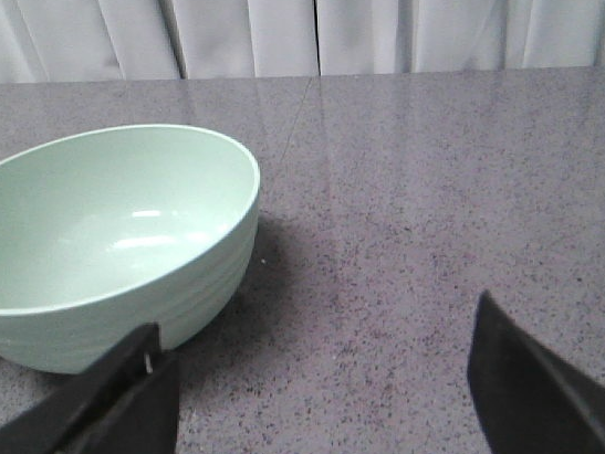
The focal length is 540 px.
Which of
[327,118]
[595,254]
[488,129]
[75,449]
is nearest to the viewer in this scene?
[75,449]

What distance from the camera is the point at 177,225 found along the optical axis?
0.420 metres

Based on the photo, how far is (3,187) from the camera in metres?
0.374

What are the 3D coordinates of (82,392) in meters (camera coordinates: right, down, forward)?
(-0.034, 0.026, 0.086)

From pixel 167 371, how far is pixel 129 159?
12.87 inches

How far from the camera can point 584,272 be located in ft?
1.236

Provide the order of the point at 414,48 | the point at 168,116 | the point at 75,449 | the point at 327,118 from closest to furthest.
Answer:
the point at 75,449 < the point at 327,118 < the point at 168,116 < the point at 414,48

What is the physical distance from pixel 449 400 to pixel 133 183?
27.0 cm

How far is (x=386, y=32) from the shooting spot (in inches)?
27.43

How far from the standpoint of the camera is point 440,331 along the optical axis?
1.131 ft

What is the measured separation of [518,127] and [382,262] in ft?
0.859

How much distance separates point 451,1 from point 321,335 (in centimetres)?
49.0

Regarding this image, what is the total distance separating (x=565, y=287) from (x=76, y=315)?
0.987 ft

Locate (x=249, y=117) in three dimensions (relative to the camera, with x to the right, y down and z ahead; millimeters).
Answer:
(-63, -129, 640)

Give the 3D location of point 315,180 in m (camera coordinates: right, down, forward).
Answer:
(0.012, -0.044, 0.509)

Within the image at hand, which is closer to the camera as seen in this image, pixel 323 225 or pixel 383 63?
pixel 323 225

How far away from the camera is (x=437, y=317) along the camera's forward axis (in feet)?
1.163

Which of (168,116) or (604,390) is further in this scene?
(168,116)

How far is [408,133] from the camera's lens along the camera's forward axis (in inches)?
22.56

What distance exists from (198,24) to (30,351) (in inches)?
21.98

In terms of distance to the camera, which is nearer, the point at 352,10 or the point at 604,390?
the point at 604,390

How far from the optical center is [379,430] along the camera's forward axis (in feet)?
0.960

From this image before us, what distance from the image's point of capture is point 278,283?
1.296ft
